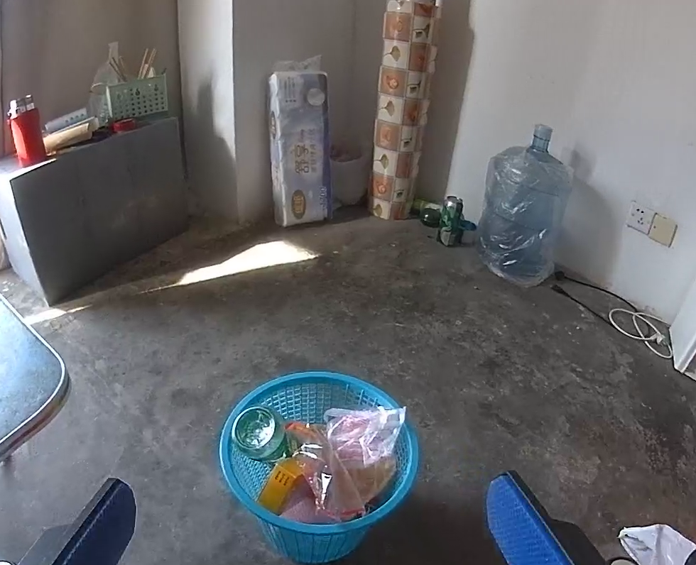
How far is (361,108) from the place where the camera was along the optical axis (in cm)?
160.9

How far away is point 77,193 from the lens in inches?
39.44

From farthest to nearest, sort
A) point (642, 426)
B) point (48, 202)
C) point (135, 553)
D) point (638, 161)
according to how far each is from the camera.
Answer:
point (638, 161)
point (48, 202)
point (642, 426)
point (135, 553)

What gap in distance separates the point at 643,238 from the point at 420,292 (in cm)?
81.9

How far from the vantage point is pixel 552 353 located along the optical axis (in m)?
1.044

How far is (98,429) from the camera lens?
0.727 metres

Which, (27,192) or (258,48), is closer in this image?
(27,192)

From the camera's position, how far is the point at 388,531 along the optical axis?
0.621 m

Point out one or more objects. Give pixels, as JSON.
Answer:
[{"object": "clear glossy bottle", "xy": [262, 431]}]

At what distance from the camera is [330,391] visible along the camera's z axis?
0.625 metres

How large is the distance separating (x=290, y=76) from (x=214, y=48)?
0.833ft

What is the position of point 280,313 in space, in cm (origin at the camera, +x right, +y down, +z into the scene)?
(-16.7, 7.6, 107.8)

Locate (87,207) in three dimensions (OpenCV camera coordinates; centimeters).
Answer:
(-70.7, -23.7, 104.5)

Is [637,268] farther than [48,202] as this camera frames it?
Yes

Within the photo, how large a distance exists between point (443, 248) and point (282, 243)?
1.733 feet

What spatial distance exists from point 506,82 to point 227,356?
123.7 centimetres

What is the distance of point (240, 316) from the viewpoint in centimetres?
105.9

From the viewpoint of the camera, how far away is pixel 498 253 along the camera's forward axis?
1.336 metres
